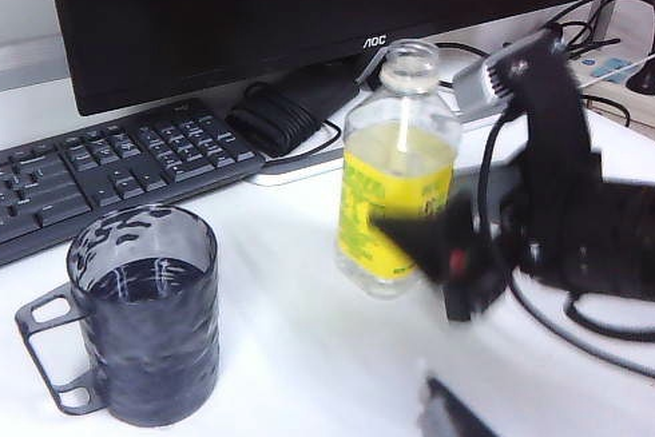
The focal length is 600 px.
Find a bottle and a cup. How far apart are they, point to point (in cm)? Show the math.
Bottle: pixel (403, 134), depth ≈ 35.6 cm
Cup: pixel (142, 289), depth ≈ 36.9 cm
Offset in the image plane ≈ 18.1 cm
Depth offset = 36.9 - 35.6 = 1.3 cm
Total distance = √(offset in the image plane² + depth offset²) = √(18.1² + 1.3²) = 18.1 cm
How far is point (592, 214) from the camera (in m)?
0.284
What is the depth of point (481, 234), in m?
0.295
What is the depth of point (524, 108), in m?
0.296
